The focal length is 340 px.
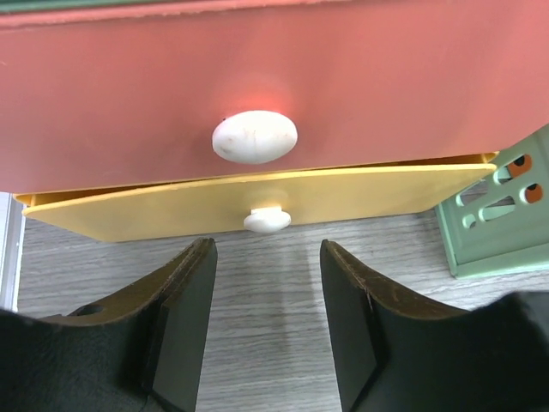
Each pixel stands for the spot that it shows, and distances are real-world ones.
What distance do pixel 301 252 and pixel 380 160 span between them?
0.300 ft

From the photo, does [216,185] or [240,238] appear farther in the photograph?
[240,238]

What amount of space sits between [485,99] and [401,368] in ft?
0.233

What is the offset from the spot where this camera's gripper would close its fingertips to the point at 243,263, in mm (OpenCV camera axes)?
(-15, 13, 40)

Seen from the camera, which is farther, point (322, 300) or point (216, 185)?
point (322, 300)

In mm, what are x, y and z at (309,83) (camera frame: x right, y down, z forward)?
(7, -27, 73)

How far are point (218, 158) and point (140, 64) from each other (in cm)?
3.9

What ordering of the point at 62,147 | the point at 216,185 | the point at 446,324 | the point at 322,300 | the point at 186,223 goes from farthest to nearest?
the point at 322,300, the point at 186,223, the point at 216,185, the point at 62,147, the point at 446,324

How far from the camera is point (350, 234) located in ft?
0.636

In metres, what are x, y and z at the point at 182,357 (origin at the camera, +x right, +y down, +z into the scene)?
(-0.026, 0.042, 0.095)

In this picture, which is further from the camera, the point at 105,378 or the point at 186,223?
the point at 186,223

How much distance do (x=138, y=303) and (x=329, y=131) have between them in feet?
0.215

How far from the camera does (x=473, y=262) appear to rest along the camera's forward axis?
0.165 metres

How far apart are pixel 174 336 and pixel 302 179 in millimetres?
63

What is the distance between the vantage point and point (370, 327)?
3.04 inches

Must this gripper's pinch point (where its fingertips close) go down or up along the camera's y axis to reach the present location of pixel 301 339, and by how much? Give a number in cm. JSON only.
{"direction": "down", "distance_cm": 5.1}

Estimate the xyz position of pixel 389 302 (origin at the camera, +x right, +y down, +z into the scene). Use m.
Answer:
(0.027, 0.022, 0.079)

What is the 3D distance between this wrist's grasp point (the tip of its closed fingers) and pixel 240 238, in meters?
0.048

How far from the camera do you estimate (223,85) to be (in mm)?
71

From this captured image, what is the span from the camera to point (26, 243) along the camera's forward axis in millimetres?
194

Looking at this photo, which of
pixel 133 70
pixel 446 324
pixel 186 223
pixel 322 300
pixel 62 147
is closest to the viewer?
pixel 446 324

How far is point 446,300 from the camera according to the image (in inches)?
7.17

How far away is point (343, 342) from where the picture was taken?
0.105 metres

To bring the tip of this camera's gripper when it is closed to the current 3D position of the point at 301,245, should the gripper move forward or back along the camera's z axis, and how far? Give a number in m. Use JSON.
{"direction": "forward", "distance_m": 0.043}

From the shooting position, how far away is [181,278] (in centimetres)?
9.8

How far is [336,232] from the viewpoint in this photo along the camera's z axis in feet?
0.638
